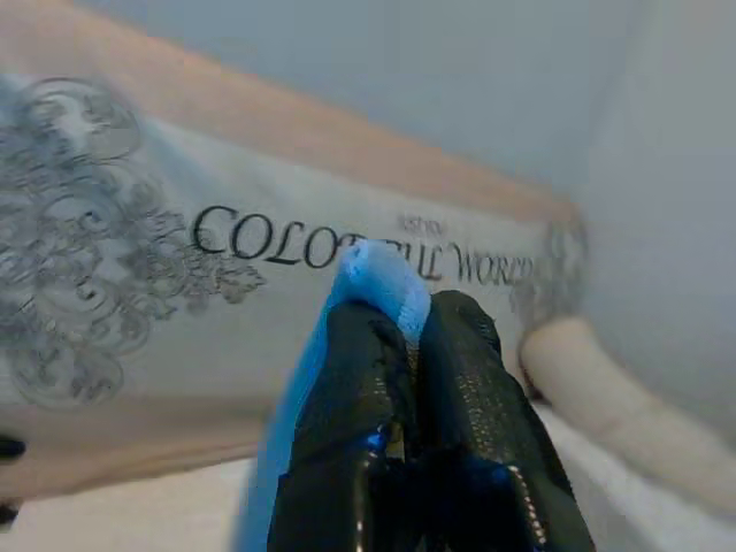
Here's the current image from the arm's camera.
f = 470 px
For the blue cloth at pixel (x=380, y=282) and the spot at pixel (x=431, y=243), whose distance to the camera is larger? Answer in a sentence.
Between the blue cloth at pixel (x=380, y=282) and the spot at pixel (x=431, y=243), the one lying at greater depth is the spot at pixel (x=431, y=243).

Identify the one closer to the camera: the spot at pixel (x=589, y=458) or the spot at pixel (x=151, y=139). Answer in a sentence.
Between the spot at pixel (x=151, y=139) and the spot at pixel (x=589, y=458), the nearer to the camera turns out to be the spot at pixel (x=151, y=139).

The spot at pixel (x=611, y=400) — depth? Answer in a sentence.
The distance between the lens and the spot at pixel (x=611, y=400) is 36.8 inches.

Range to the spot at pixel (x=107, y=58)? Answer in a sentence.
The camera is separated from the spot at pixel (x=107, y=58) by 19.1 inches.

